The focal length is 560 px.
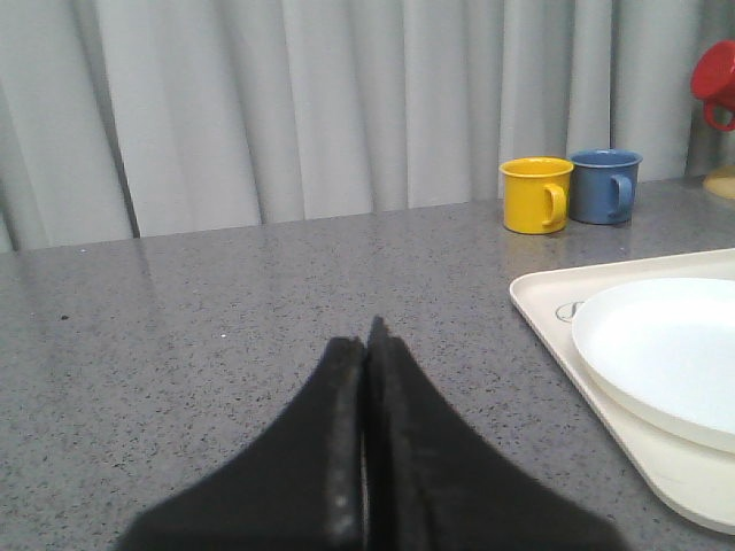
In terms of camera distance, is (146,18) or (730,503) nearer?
(730,503)

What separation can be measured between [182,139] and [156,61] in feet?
0.294

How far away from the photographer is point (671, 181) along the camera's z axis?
76.0 centimetres

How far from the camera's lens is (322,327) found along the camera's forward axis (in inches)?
18.23

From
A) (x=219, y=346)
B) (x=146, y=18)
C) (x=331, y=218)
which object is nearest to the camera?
(x=219, y=346)

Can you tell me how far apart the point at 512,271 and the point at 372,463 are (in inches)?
18.14

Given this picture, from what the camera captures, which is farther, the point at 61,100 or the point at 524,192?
the point at 61,100

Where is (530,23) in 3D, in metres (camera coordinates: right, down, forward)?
(0.191, -0.267, 0.669)

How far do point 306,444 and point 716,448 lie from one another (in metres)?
0.304

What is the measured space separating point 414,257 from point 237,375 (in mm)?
246

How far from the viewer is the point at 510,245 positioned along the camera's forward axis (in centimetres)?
59.8

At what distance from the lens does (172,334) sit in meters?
0.473

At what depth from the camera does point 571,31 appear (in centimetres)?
69.6

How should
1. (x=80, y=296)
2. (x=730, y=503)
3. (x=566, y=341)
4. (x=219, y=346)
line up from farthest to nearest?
(x=80, y=296) > (x=219, y=346) > (x=566, y=341) > (x=730, y=503)

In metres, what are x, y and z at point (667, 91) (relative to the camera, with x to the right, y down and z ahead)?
(0.378, -0.201, 0.717)

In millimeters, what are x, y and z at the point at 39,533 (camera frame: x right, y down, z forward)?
(-167, 144, 288)

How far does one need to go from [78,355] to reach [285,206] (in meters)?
0.336

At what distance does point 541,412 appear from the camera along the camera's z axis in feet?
1.124

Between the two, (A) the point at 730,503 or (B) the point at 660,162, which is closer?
(A) the point at 730,503

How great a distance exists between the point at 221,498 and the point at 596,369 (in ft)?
1.059

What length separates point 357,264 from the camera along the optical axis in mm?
581

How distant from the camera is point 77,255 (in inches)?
26.58

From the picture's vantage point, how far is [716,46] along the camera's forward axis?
2.112 ft
